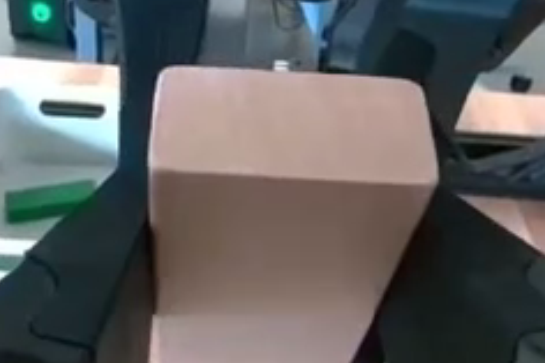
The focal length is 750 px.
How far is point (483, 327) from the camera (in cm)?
6.6
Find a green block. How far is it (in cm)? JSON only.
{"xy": [42, 202], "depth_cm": 61.4}
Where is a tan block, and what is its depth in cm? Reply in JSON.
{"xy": [289, 153], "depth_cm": 7.8}
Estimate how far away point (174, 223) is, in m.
0.08
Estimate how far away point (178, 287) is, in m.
0.09
